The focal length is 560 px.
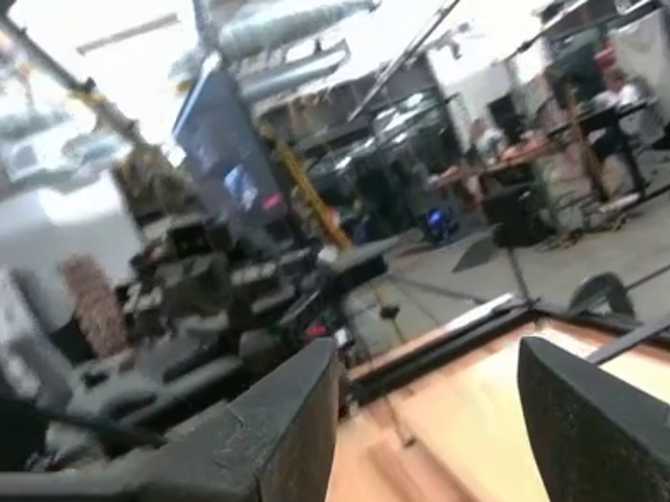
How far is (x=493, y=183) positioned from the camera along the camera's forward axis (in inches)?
188.60

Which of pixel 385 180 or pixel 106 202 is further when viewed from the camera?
pixel 385 180

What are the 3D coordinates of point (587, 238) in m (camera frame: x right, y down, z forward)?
(1.971, -0.101, 4.168)

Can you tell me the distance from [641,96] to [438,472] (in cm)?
526.2

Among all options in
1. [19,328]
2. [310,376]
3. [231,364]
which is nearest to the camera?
[310,376]

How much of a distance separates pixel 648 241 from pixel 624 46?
2419 mm

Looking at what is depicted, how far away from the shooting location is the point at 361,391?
0.77 m

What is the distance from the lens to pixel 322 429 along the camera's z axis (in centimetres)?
8.5

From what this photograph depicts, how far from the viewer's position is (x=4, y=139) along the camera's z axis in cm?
403.9

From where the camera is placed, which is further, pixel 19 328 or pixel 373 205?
pixel 373 205

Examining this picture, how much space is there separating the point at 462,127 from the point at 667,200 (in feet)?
6.29

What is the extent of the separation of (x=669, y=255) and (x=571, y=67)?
6.053 feet

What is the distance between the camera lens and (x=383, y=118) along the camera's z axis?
5251mm

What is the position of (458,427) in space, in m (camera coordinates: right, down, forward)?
(0.113, 0.161, 0.492)

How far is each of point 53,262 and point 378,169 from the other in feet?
9.28

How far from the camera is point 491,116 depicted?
506.5 cm

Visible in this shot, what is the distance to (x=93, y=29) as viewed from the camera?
421.0cm

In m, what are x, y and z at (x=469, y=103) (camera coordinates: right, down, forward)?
(1.275, -1.395, 5.165)

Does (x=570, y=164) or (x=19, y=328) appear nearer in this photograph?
(x=19, y=328)

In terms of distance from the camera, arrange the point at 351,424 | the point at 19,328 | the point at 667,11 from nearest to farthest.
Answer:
the point at 351,424 < the point at 19,328 < the point at 667,11

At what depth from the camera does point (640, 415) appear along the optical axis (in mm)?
68

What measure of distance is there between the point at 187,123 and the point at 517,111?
407.4 cm

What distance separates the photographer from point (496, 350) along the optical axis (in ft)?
2.43
